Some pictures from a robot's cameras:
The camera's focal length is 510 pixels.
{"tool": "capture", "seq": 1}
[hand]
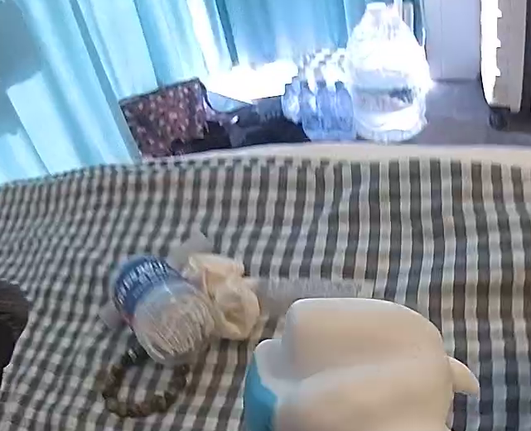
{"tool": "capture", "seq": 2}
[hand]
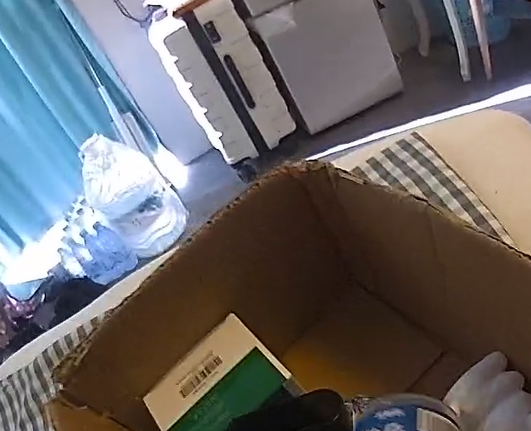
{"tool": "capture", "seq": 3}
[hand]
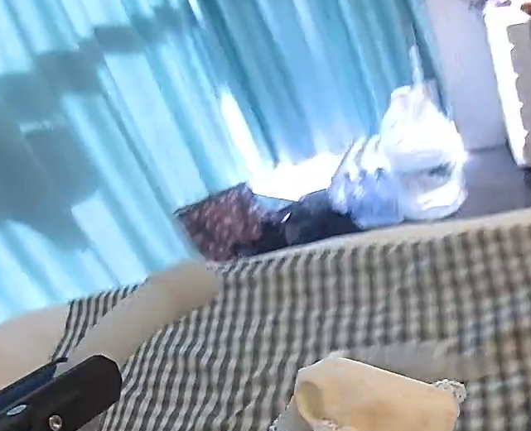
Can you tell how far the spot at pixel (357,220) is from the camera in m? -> ~1.83 metres.
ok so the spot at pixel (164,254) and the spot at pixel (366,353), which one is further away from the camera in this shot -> The spot at pixel (164,254).
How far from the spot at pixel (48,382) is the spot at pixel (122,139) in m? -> ~1.48 metres.
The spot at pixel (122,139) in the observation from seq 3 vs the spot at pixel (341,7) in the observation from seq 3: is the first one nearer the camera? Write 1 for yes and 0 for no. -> 1
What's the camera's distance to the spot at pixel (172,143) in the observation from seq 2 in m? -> ~2.15 metres.
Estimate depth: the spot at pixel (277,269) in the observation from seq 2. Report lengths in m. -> ~0.36 metres.
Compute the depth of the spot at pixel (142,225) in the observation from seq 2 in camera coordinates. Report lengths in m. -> ~1.73 metres.
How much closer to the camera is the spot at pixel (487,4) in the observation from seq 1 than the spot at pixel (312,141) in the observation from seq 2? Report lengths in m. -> 0.33 metres.
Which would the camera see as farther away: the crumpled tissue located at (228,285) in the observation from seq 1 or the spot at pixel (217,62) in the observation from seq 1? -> The spot at pixel (217,62) in the observation from seq 1.
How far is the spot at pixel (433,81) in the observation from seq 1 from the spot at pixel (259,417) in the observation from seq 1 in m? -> ~2.10 metres.
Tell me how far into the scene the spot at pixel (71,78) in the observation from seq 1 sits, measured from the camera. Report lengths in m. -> ~1.40 metres.
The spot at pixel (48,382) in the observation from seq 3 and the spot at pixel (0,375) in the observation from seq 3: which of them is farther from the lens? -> The spot at pixel (0,375) in the observation from seq 3.
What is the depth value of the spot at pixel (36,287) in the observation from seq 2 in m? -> ~1.95 metres.
